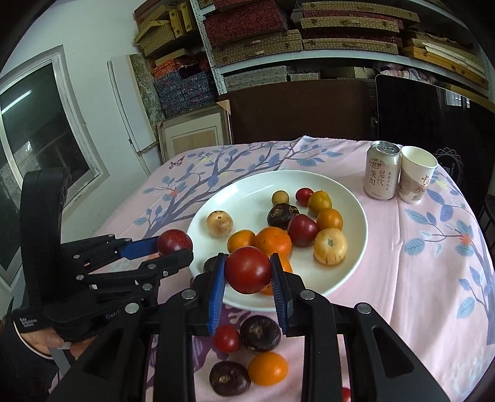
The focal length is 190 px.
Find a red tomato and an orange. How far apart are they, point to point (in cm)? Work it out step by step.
Red tomato: pixel (248, 268), depth ~ 10.6 cm
Orange: pixel (272, 239), depth ~ 21.8 cm
Gap in the image plane ~ 2.8 cm
Depth gap = 21.8 - 10.6 = 11.2 cm
Distance = sqrt(gap in the image plane**2 + depth gap**2) = sqrt(2.8**2 + 11.2**2) = 11.5 cm
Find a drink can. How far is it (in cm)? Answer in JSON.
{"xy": [382, 170], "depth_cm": 24.3}
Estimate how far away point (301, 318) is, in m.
0.067
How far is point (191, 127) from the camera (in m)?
1.194
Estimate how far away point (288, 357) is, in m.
0.149
